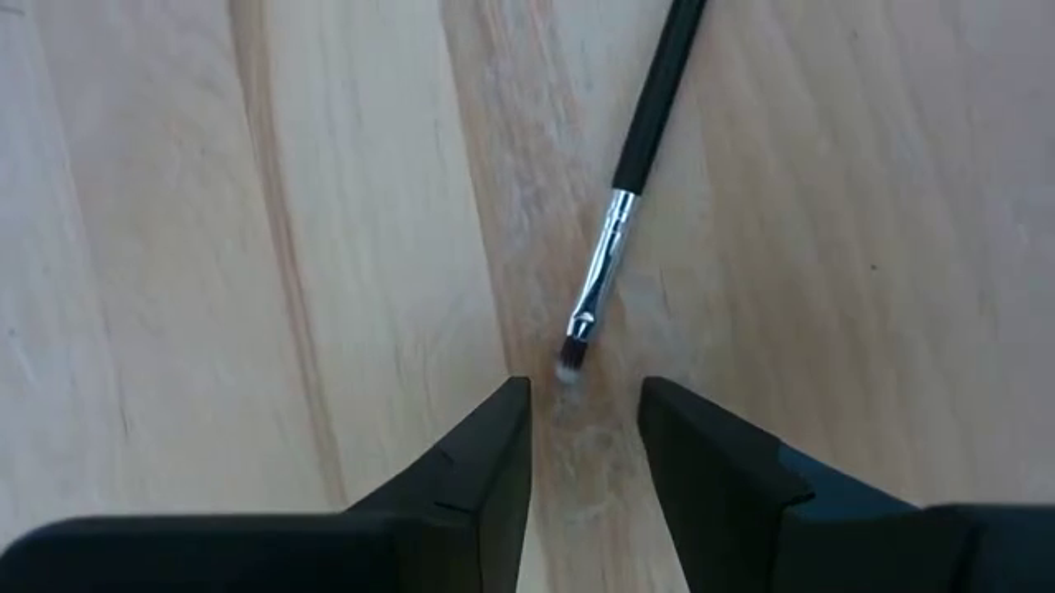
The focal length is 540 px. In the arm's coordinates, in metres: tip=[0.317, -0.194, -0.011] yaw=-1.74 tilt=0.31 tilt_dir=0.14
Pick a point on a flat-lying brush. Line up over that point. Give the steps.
Flat-lying brush: pixel (623, 195)
Going straight down, the gripper lands at: (581, 394)
Error right in the picture ≈ 0.008 m
Error up in the picture ≈ 0.039 m
Picture right, in the arm's axes = (cos(yaw), sin(yaw)) = (cos(-1.74), sin(-1.74)) = (-0.168, -0.986)
Picture up, in the arm's axes = (-sin(yaw), cos(yaw)) = (0.986, -0.168)
Move = error right × picture right + error up × picture up = 0.008 × (-0.168, -0.986) + 0.039 × (0.986, -0.168) = (0.037, -0.014) m
Goal = tip + move = (0.317, -0.194) + (0.037, -0.014) = (0.354, -0.208) m
Length of the move = √(0.037² + (-0.014)²) = 0.040 m
Lined up to begin with (within 0.02 m)? 0.040 ≥ 0.02, so no
